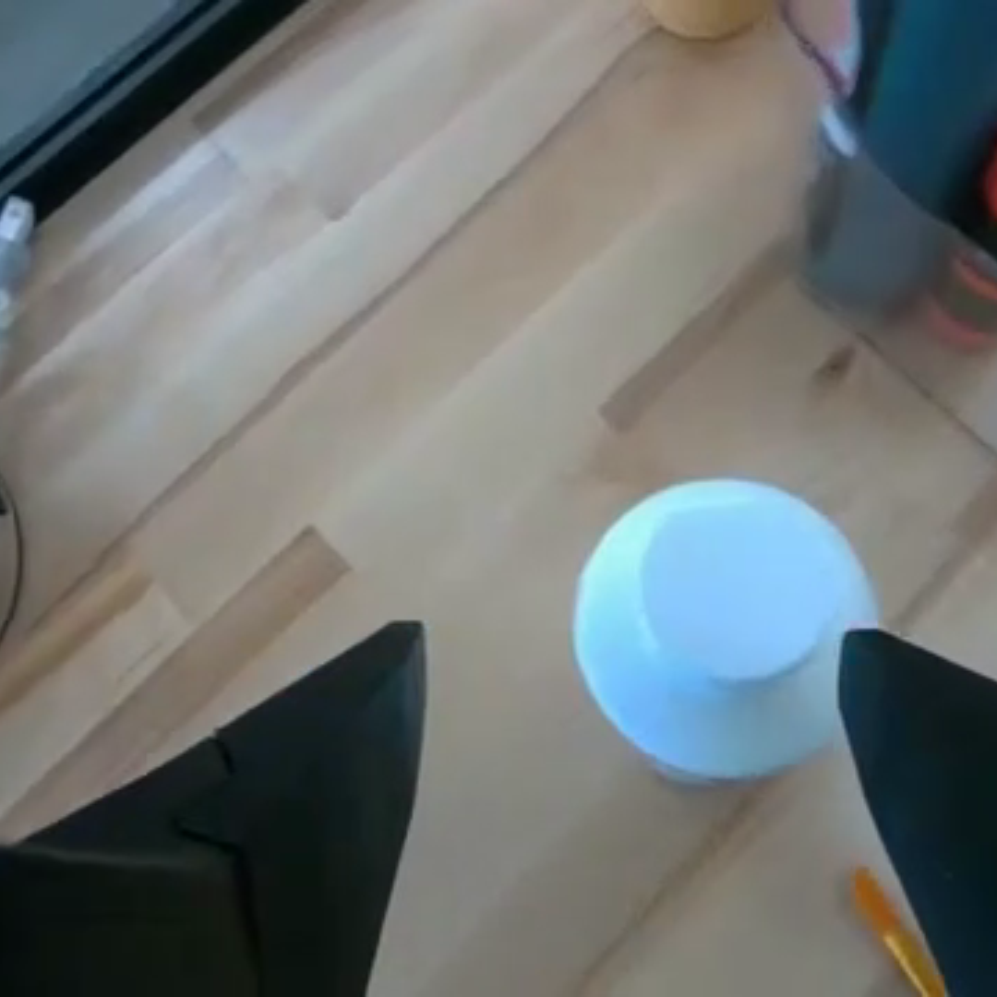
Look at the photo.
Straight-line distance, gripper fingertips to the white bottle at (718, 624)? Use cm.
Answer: 1.8
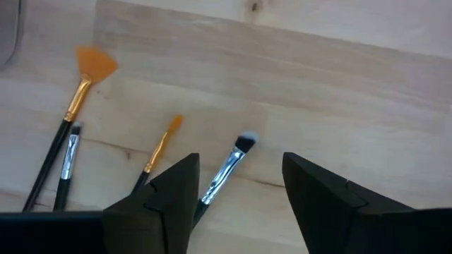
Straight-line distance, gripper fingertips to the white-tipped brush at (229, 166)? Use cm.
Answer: 3.7
